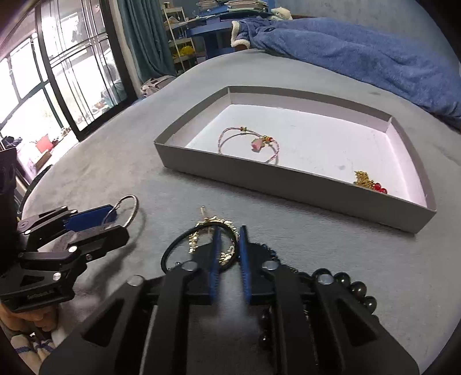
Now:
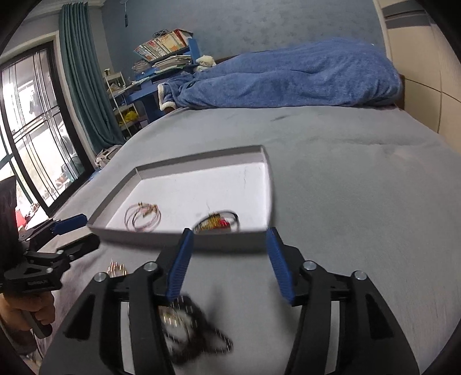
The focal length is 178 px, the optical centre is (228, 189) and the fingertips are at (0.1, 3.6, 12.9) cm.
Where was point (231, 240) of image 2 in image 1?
[397, 211]
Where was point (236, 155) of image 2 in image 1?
[361, 113]
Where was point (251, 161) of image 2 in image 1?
[374, 127]
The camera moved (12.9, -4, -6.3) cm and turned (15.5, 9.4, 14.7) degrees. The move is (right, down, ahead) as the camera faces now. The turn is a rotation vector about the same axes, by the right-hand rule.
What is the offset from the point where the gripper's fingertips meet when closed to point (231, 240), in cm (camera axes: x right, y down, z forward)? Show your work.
In image 1: (397, 211)
Lens distortion: too large to triangulate
Depth ≈ 17.1 cm
Right of the camera ≈ 0.4 cm
Down from the camera ≈ 5.1 cm
Offset = (right, down, depth) - fingertips = (0.4, 5.1, 17.1) - (0.1, 3.6, 12.9) = (0.3, 1.5, 4.2) cm
Would the fingertips close on that exact spot? no
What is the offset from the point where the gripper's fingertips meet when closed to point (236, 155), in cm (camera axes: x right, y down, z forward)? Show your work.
In image 1: (361, 113)
Lens distortion: too large to triangulate
Depth ≈ 32.0 cm
Right of the camera = (x - centre x) * depth / focal length = (236 - 228) * 32.0 / 178 = 1.4 cm
Down from the camera = (y - centre y) * depth / focal length = (155 - 189) * 32.0 / 178 = -6.1 cm
Offset = (right, down, depth) - fingertips = (1.4, -6.1, 32.0) - (0.1, 3.6, 12.9) = (1.3, -9.7, 19.1) cm
Would the fingertips close on that exact spot? no
